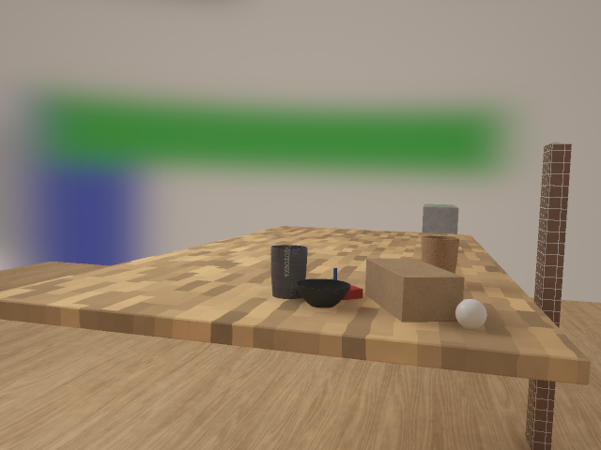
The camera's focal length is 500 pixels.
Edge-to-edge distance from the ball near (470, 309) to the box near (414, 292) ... 16 mm
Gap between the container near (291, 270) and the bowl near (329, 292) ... 10 mm
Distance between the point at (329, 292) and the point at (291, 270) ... 95 mm
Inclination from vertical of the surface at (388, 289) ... 0 degrees
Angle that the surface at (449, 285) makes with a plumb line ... 0 degrees
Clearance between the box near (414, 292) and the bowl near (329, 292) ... 48 mm
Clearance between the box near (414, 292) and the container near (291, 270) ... 106 mm
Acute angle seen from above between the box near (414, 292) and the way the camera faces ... 9 degrees
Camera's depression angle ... 4 degrees
